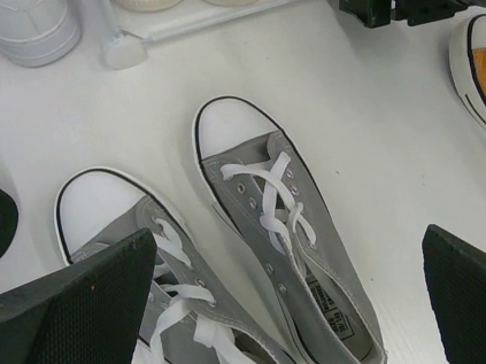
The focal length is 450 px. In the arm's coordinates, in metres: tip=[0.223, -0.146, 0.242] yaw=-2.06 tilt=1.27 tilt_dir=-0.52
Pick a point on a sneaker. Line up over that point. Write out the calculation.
Sneaker: at (200, 333)
Going straight down, the gripper lands at: (254, 313)
Gap right in the image ≈ -0.036 m
Gap up in the image ≈ -0.022 m
Image right, in the arm's axes = (cos(yaw), sin(yaw)) = (cos(-2.06), sin(-2.06)) = (-0.470, -0.883)
Image up, in the arm's axes = (-sin(yaw), cos(yaw)) = (0.883, -0.470)
Move = gap right * image right + gap up * image up = -0.036 * (-0.470, -0.883) + (-0.022) * (0.883, -0.470) = (-0.003, 0.042) m
Target = tip + move = (0.223, -0.146) + (-0.003, 0.042) = (0.220, -0.104) m
Length of the move = sqrt((-0.003)^2 + 0.042^2) = 0.042 m
Lined up already (within 0.02 m)? 0.042 >= 0.02, so no
